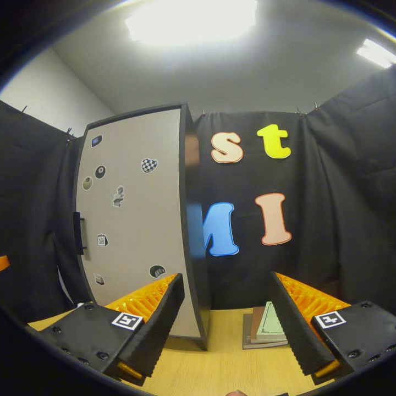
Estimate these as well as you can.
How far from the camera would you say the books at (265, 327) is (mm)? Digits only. 375
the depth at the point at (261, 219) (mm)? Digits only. 843
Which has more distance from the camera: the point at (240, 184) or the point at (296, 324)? point at (240, 184)
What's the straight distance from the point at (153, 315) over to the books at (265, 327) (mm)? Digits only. 541
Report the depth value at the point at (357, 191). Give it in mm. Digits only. 541
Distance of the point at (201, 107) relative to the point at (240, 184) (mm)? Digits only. 893
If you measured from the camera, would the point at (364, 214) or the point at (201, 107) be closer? point at (364, 214)
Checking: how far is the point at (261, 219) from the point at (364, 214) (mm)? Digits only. 527
